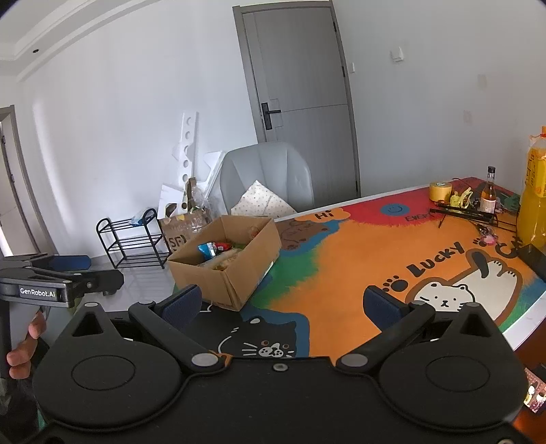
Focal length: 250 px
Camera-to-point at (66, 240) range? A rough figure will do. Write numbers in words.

Two hundred nine centimetres

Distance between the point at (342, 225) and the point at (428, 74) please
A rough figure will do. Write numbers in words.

One hundred three centimetres

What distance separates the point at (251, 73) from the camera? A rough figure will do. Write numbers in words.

One hundred eighty-three centimetres

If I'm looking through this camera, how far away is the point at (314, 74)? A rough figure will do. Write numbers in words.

One hundred ninety-one centimetres

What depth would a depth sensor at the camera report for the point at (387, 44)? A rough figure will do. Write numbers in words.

One hundred twenty-two centimetres

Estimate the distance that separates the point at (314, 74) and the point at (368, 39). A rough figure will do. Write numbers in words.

Sixty-one centimetres

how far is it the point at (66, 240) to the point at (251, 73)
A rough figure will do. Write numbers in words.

Two hundred sixty centimetres

